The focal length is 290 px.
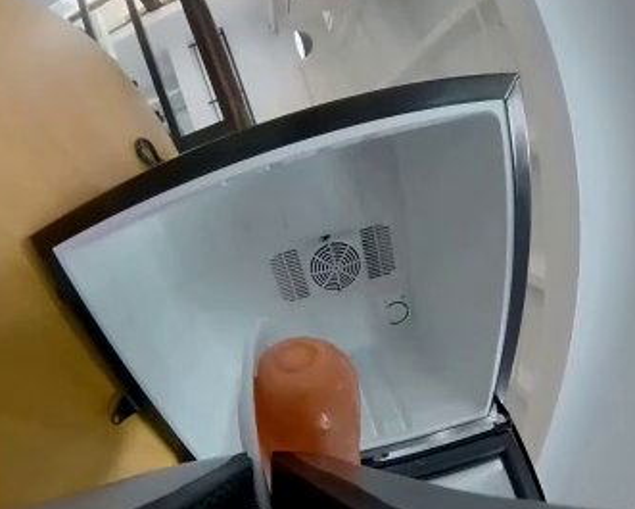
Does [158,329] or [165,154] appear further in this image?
[165,154]

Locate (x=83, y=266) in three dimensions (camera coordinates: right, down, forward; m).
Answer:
(-0.227, 0.003, 0.228)

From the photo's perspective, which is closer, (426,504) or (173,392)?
(426,504)

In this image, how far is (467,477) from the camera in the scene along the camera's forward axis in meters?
0.276

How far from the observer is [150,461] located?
274 mm

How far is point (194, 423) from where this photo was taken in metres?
0.331

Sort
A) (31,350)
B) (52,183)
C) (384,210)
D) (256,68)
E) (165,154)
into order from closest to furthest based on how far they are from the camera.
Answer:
(31,350), (52,183), (384,210), (165,154), (256,68)

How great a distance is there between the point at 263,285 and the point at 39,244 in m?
0.330

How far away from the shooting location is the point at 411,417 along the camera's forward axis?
1.208 feet

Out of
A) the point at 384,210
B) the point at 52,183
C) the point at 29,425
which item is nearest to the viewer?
the point at 29,425

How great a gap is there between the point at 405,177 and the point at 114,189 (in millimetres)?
378

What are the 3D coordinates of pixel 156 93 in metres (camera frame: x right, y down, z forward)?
(-0.510, -0.569, 0.847)

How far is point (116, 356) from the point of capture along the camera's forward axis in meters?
0.249

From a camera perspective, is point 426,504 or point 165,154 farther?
point 165,154

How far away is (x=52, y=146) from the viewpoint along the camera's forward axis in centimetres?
28.6

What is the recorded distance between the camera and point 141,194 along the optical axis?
0.210 m

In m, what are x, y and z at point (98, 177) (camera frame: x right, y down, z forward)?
(-0.331, -0.135, 0.375)

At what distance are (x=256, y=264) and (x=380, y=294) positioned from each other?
8.74 inches

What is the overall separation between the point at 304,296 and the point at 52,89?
52.3cm

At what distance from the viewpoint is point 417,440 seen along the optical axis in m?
0.339

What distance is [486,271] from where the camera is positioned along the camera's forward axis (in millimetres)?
306

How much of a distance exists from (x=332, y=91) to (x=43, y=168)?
15.527 feet

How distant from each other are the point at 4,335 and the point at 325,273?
1.417ft
